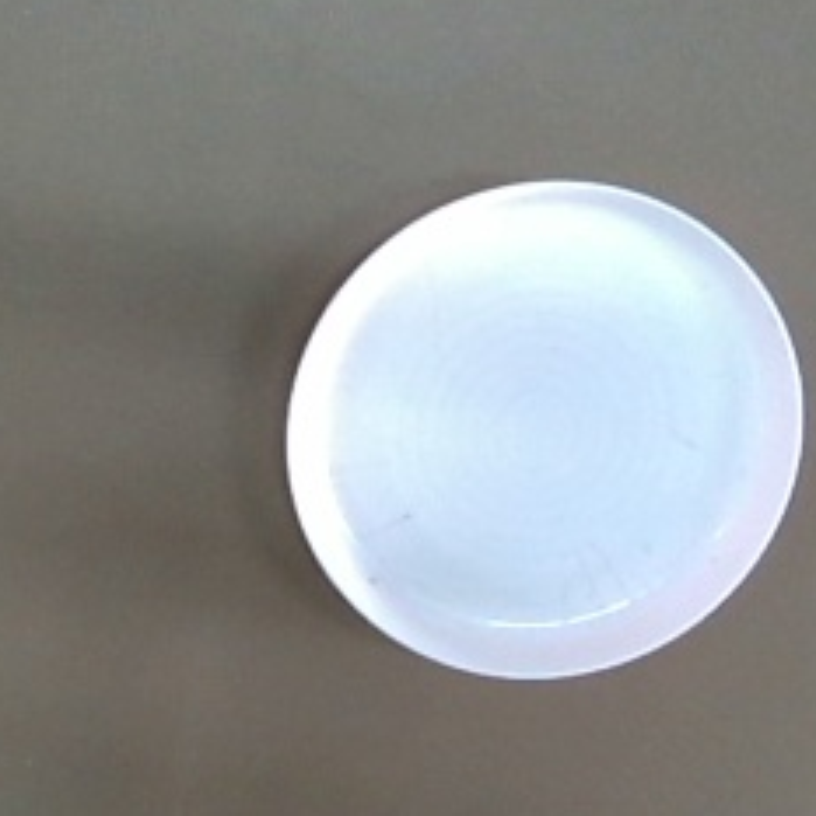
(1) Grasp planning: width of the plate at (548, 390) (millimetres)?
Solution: 184 millimetres
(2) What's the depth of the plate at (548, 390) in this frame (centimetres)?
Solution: 49.1 centimetres
